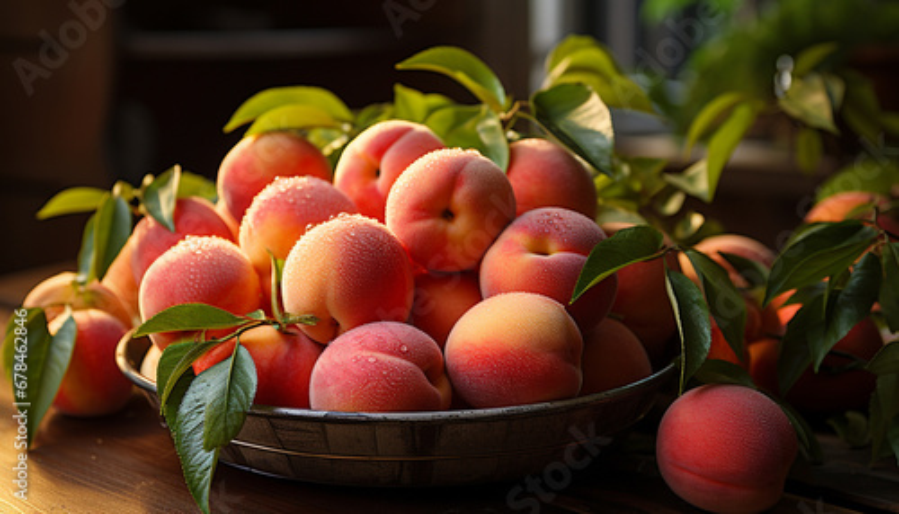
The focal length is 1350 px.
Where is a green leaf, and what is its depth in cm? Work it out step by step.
Position in the image: (290, 99)
Opposite edges: (234, 112), (342, 101)
Size in pixels = √((342 − 234)² + (112 − 101)²) = 109 px
True size ≈ 7.3 cm
Depth = focal length × true size / size in pixels = 1350 × 7.3 / 109 = 90.4 cm
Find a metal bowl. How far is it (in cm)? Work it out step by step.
Position in the image: (425, 437)
Opposite edges: (150, 399), (635, 421)
Size in pixels = √((635 − 150)² + (421 − 399)²) = 485 px
True size ≈ 24.7 cm
Depth = focal length × true size / size in pixels = 1350 × 24.7 / 485 = 68.8 cm
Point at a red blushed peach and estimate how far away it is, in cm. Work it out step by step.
Position in the image: (380, 371)
Opposite edges: (313, 374), (443, 369)
Size in pixels = √((443 − 313)² + (374 − 369)²) = 130 px
True size ≈ 6.6 cm
Depth = focal length × true size / size in pixels = 1350 × 6.6 / 130 = 68.5 cm
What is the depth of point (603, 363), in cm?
74.4
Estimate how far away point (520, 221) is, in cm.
74.7
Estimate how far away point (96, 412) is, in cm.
86.1
